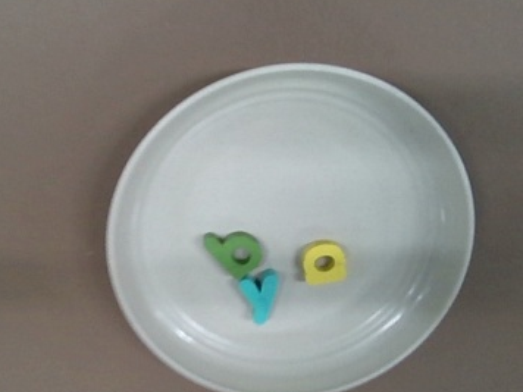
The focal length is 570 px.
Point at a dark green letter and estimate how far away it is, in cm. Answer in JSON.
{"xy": [234, 251], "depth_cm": 33.3}
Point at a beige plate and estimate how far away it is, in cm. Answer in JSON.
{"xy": [300, 122], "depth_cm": 30.3}
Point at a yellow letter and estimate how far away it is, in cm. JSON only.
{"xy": [322, 263], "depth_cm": 33.7}
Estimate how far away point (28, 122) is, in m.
0.314
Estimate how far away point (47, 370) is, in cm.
37.7
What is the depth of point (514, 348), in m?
0.359
